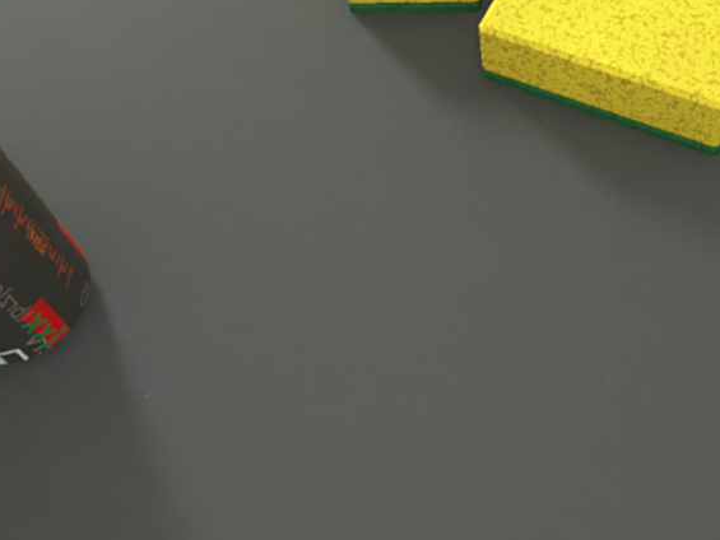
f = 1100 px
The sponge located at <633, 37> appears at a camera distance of 16.5 inches.
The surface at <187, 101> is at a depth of 18.9 inches.
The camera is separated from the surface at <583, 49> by 16.6 inches.
